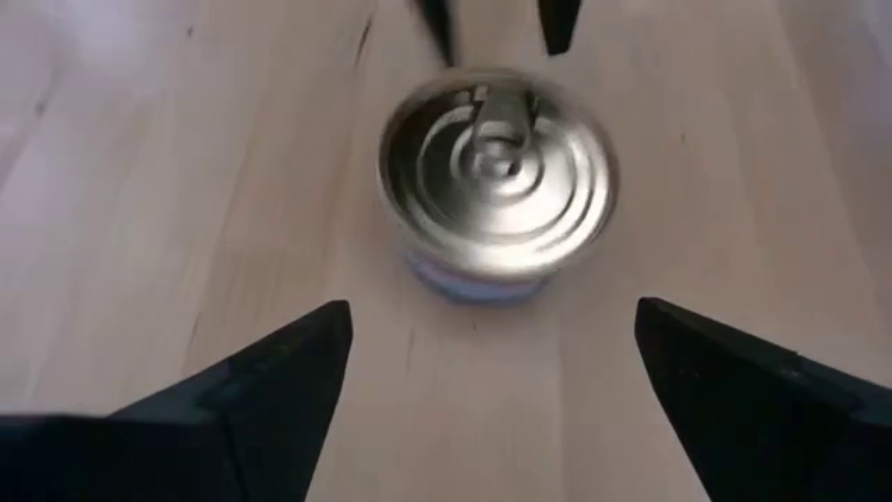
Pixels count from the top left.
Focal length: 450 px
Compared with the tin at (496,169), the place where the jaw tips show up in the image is lower.
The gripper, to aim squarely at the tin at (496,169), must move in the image up.
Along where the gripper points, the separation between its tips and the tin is 6.1 cm.
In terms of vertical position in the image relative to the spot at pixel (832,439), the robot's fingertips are further up.
